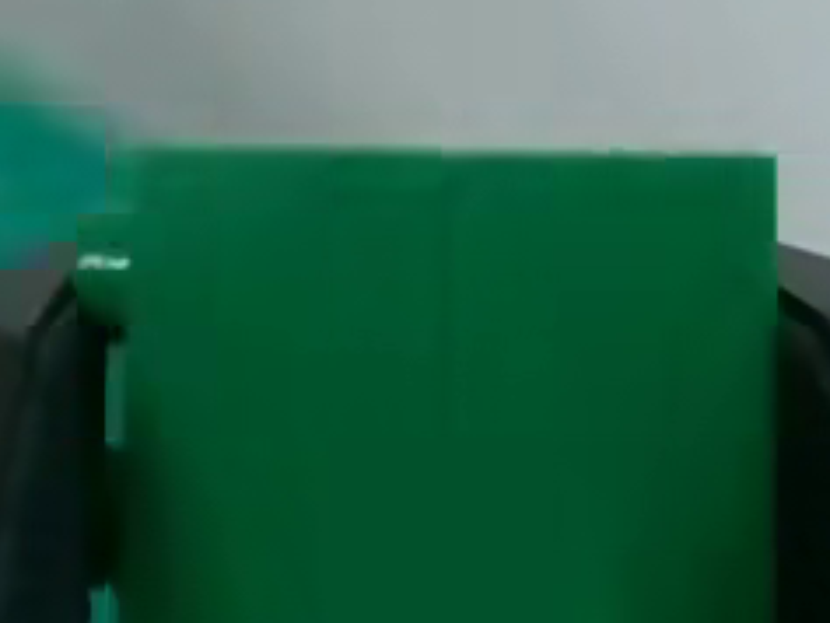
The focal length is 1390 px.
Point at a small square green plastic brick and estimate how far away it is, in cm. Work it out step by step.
Pixel: (443, 411)
Edge pixels: (124, 420), (772, 431)
Apparent span = √((772 − 124)² + (431 − 420)²) = 648 px
True span ≈ 3.8 cm
Distance = focal length × true span ÷ apparent span = 1390 × 3.8 ÷ 648 = 8.2 cm
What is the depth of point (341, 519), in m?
0.08
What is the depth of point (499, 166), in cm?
8.4
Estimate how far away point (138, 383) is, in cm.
8.4
